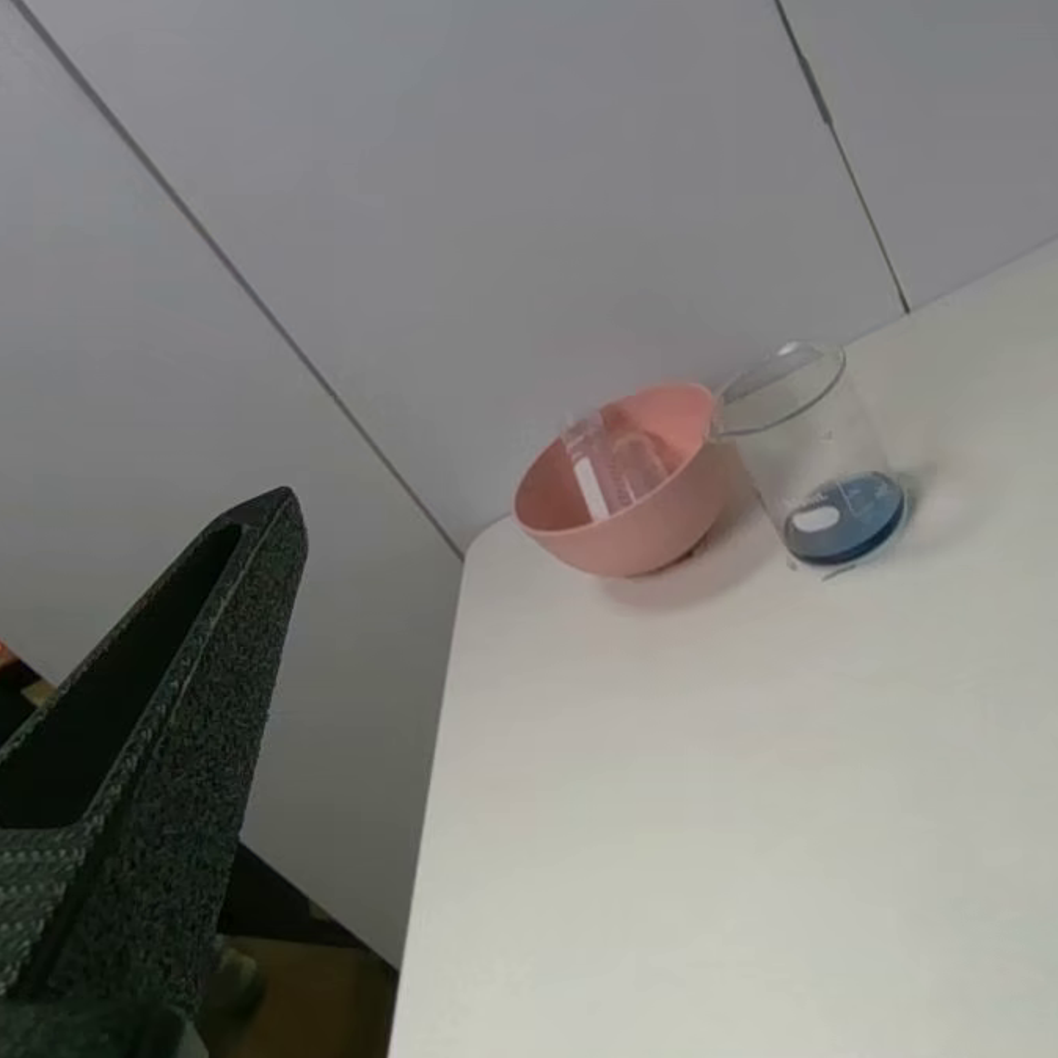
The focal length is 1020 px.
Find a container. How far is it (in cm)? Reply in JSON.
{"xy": [793, 423], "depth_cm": 52.2}
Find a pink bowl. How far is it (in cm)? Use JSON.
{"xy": [639, 540], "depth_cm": 61.1}
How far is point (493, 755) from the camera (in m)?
0.607
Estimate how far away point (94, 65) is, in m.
0.611
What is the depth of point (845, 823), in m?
0.445
